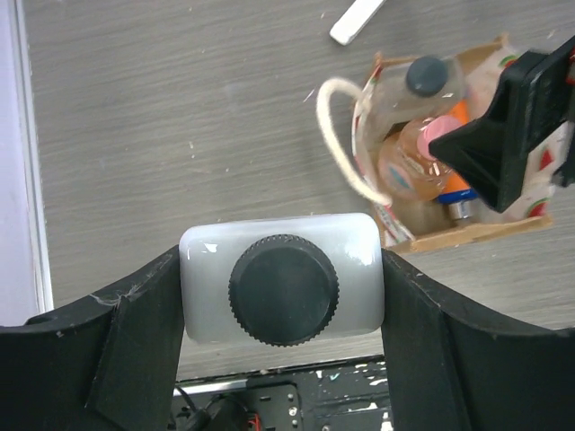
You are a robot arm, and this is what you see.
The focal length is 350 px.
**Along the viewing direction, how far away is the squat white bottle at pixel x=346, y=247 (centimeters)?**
I'd say 12.6 cm.

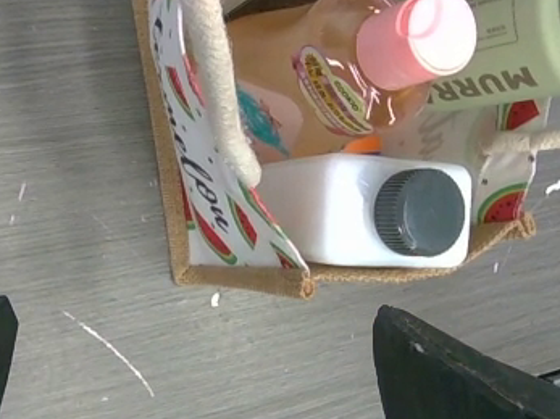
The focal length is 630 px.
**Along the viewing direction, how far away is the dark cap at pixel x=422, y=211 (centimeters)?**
I'd say 25.2 cm.

